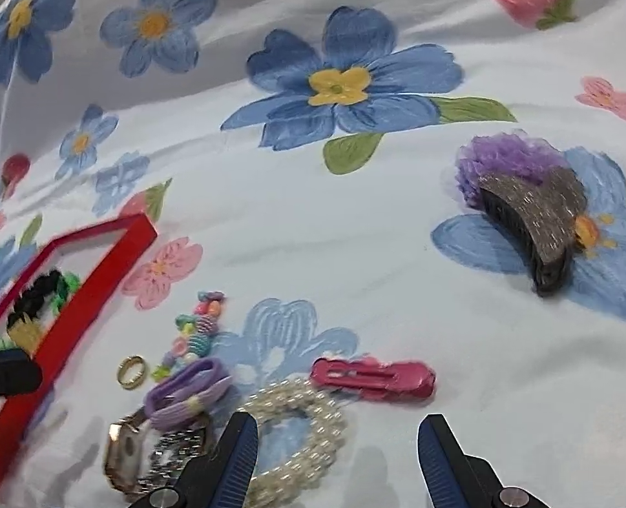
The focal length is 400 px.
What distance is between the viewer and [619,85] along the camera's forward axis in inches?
12.68

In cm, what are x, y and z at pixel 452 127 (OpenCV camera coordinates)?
(12.4, -11.9, 33.6)

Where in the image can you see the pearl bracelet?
(300,425)

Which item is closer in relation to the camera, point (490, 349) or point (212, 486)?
point (212, 486)

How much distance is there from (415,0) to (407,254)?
0.390 metres

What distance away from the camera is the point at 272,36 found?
47.9 centimetres

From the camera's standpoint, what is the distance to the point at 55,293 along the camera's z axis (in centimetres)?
36.8

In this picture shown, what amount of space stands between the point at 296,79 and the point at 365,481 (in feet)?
1.527

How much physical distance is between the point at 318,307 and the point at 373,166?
0.481ft

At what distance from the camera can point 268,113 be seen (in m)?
0.461

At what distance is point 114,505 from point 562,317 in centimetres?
25.2

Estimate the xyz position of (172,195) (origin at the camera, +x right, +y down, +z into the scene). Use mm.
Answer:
(-145, -64, 395)

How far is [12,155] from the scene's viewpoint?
631mm

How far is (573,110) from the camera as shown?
31.9cm

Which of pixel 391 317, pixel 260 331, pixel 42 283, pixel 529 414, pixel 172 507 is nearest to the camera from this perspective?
pixel 172 507

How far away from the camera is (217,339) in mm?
231

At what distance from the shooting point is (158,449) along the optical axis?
17.8 centimetres

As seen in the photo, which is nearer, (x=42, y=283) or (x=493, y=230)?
(x=493, y=230)
